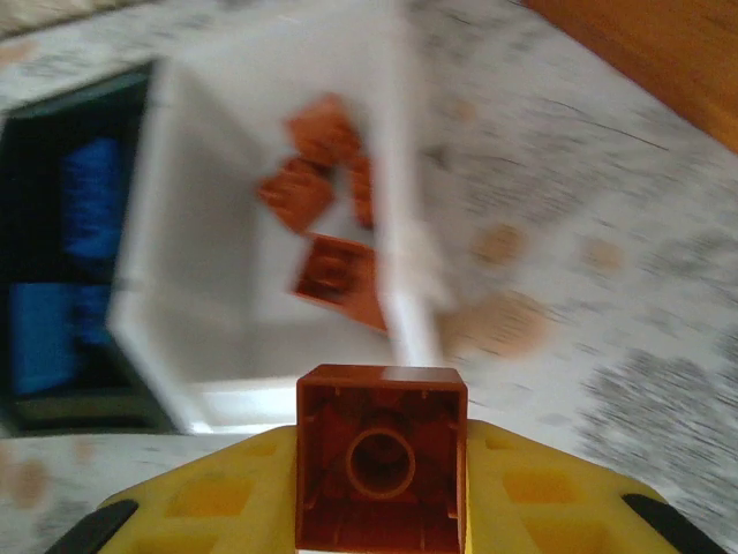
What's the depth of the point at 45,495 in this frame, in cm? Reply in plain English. The point at 45,495 is at a depth of 26.1 cm.
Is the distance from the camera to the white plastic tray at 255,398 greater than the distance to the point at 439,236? no
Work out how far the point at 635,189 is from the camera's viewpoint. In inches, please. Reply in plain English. Along the camera's viewing axis, the point at 635,189 is 7.9 in out.
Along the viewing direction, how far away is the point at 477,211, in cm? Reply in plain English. The point at 477,211 lies at roughly 22.3 cm from the camera.
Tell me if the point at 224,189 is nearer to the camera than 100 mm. no
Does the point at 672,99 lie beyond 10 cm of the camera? yes
